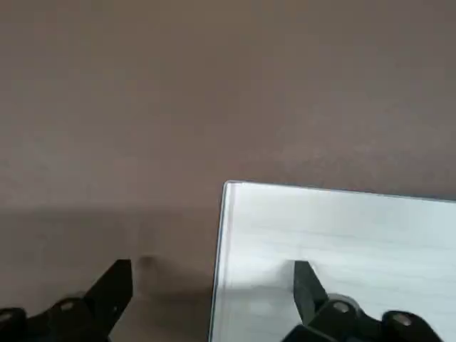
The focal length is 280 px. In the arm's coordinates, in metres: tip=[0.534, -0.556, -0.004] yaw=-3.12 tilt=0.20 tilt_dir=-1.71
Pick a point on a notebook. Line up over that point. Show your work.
Notebook: at (379, 249)
Going straight down, the gripper lands at: (214, 264)
Offset right in the image ≈ 0.087 m
Offset up in the image ≈ 0.010 m
Image right, in the arm's axes = (cos(yaw), sin(yaw)) = (cos(-3.12), sin(-3.12)) = (-1.000, -0.022)
Image up, in the arm's axes = (-sin(yaw), cos(yaw)) = (0.022, -1.000)
Move = offset right × image right + offset up × image up = 0.087 × (-1.000, -0.022) + 0.010 × (0.022, -1.000) = (-0.087, -0.012) m
New position = tip + move = (0.534, -0.556) + (-0.087, -0.012) = (0.447, -0.568) m
Length of the move = √((-0.087)² + (-0.012)²) = 0.088 m
Lined up already (within 0.02 m)? 0.088 ≥ 0.02, so no
